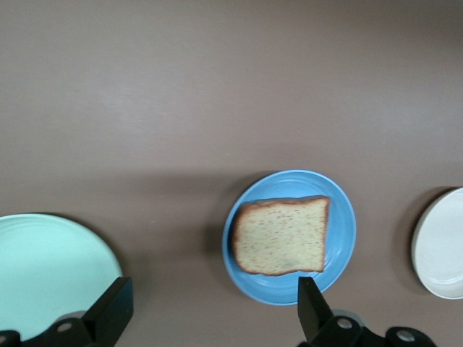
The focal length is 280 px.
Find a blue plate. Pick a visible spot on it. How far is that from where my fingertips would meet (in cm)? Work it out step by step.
Where the fingertips would meet: at (216, 282), depth: about 16.4 cm
Blue plate: at (343, 222), depth: about 41.7 cm
Ahead = object depth - fingertip depth = 41.7 - 16.4 = 25.3 cm
Right of the fingertips: about 17.5 cm
Down from the fingertips: about 0.6 cm
Distance = sqrt(ahead^2 + right^2 + down^2) = sqrt(25.3^2 + 17.5^2 + 0.6^2) = 30.8 cm
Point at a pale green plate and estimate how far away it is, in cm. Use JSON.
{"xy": [44, 268], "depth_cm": 34.2}
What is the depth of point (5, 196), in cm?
32.7
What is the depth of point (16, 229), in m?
0.327
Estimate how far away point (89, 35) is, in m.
0.324
